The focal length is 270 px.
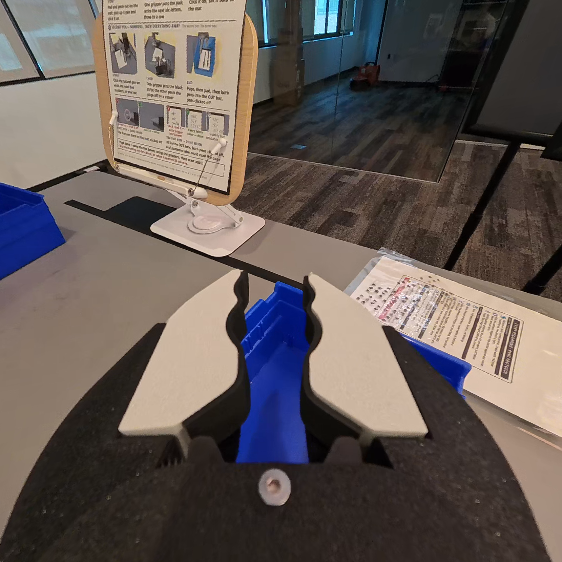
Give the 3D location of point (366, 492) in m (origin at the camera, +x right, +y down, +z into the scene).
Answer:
(0.015, 0.037, 0.046)

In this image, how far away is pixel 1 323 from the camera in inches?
16.57

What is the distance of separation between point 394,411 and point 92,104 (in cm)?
370.0

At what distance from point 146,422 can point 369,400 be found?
0.175 ft

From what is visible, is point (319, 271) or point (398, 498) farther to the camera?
point (319, 271)

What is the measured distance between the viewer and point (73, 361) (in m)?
0.368

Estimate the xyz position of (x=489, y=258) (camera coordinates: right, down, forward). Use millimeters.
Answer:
(1234, -128, 1653)

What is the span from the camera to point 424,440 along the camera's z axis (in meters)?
0.059

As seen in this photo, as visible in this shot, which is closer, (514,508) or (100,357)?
(514,508)

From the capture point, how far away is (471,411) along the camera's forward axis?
6.5 centimetres

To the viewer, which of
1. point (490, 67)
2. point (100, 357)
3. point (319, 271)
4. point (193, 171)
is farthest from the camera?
point (490, 67)

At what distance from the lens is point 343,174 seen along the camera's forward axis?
8.695 ft

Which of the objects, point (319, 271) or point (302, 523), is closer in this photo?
point (302, 523)

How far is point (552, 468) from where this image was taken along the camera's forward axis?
268mm

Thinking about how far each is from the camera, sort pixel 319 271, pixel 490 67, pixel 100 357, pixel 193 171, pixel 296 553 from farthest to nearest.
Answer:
pixel 490 67 → pixel 319 271 → pixel 193 171 → pixel 100 357 → pixel 296 553

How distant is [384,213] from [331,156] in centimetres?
128.9

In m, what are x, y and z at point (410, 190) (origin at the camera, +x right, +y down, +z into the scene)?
(1.085, -0.754, 2.372)

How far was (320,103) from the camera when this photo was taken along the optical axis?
16.052ft

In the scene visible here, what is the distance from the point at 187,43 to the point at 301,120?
4309 millimetres

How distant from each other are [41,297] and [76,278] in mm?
59

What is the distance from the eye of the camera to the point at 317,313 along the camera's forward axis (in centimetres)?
9.8

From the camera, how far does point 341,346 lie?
8.3 cm

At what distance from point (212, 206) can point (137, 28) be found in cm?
32.1
